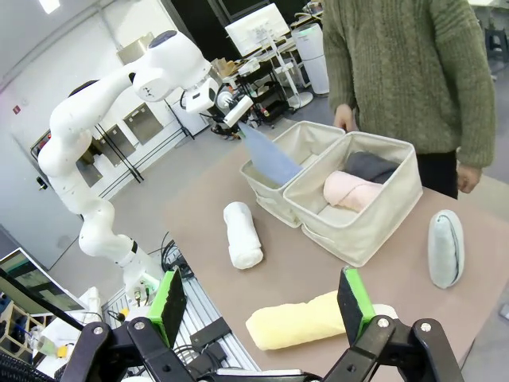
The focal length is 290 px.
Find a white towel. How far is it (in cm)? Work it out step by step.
Pixel: (246, 255)
Edges: (228, 238), (255, 232)
Apparent size = √((255 - 228)² + (238 - 232)²) = 28 px
Physical size ≈ 7.5 cm
Depth = focal length · physical size / apparent size = 290 · 7.5 / 28 = 77.7 cm
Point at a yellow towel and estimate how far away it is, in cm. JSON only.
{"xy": [287, 325], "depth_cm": 51.2}
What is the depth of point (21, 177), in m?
3.197
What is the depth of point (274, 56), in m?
3.311
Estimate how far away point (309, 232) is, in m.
0.686
